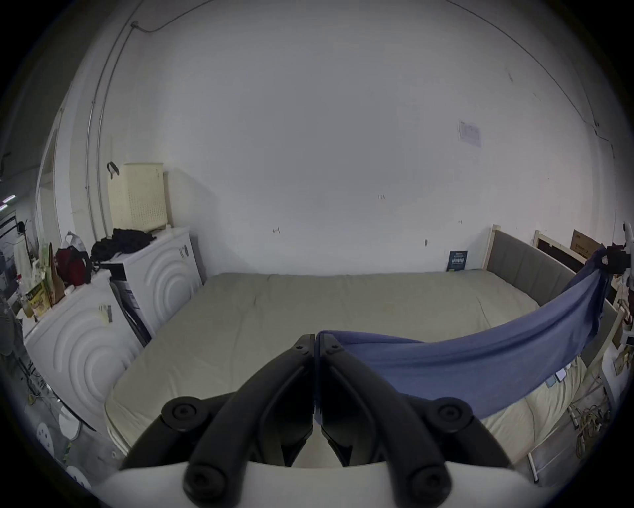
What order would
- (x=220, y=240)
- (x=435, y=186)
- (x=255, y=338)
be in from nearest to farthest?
(x=255, y=338)
(x=435, y=186)
(x=220, y=240)

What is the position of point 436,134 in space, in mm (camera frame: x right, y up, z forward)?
(749, 751, 862)

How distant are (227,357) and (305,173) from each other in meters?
0.988

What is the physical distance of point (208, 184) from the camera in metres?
1.063

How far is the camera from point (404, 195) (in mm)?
1025

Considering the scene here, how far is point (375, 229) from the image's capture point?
1.113 m

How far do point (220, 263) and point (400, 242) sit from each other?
1267mm

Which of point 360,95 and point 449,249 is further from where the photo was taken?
point 449,249

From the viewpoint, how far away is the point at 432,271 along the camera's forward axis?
1.185m

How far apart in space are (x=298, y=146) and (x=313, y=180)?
0.734 ft

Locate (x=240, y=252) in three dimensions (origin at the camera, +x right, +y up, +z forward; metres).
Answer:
(-0.530, 0.015, 1.223)

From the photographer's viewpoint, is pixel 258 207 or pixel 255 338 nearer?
pixel 255 338

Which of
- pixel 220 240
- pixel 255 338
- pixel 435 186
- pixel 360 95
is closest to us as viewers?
pixel 255 338

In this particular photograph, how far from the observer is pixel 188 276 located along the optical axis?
1.042 m

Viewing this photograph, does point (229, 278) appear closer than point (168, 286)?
No

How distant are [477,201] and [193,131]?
80.51 inches

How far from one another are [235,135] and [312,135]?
18.98 inches

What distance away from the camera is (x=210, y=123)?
90.9 cm

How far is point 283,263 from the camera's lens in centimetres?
122.9

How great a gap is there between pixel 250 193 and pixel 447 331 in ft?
4.159

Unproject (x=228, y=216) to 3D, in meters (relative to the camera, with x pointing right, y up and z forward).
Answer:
(-0.587, 0.252, 1.136)

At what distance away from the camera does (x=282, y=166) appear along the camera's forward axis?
101.0 centimetres

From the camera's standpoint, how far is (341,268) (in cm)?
121.3
